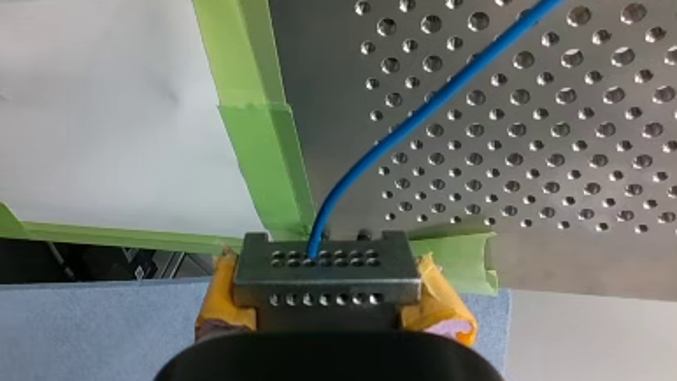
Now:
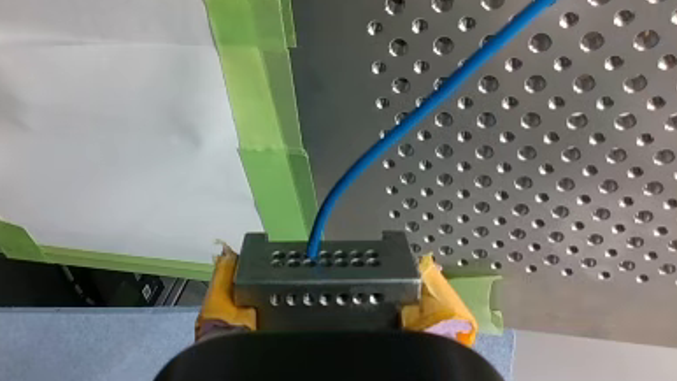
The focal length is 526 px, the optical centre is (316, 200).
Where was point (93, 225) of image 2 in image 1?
[75, 197]
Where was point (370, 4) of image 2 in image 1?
out of view
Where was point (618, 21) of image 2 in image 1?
out of view
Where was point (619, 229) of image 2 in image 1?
[618, 176]
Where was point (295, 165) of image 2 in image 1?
[279, 123]
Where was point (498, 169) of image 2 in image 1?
[490, 116]
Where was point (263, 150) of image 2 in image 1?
[245, 106]
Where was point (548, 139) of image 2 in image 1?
[541, 80]
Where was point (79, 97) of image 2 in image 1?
[51, 57]
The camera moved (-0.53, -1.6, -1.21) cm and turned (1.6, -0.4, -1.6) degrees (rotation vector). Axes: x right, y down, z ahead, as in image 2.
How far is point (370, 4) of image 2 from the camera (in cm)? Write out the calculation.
In image 1: out of view, so can't triangulate
Depth by eye: about 23.5 cm
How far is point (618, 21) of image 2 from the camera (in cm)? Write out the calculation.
In image 1: out of view, so can't triangulate
Depth by eye: about 21.4 cm
